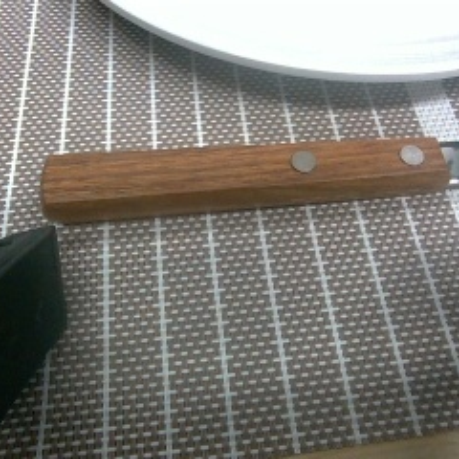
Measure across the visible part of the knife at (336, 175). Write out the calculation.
True size ≈ 1.4 cm
Endpoints: (335, 143), (338, 200)
Size in the image = √((338 - 335)² + (200 - 143)²) = 57 px
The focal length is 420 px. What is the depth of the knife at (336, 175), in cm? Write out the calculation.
Distance = focal length × true size / size in the image = 420 × 1.4 / 57 = 10.3 cm
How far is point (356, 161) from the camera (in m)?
0.10
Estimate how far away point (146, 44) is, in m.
0.13
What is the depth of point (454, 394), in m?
0.09
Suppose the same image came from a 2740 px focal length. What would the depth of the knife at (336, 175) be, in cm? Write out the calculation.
Distance = focal length × true size / size in the image = 2740 × 1.4 / 57 = 67.3 cm
